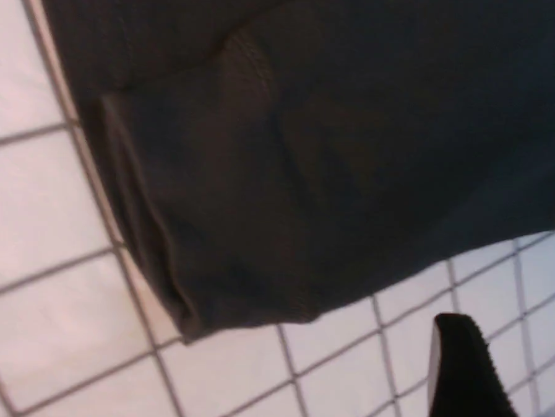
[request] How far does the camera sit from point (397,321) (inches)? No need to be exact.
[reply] 11 in
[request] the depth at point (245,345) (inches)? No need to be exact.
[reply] 10 in
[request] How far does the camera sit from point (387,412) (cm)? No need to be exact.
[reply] 29 cm
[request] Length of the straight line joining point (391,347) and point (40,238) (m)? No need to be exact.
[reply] 0.17 m
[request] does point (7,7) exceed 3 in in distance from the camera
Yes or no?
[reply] yes
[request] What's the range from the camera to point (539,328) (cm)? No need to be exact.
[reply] 33 cm
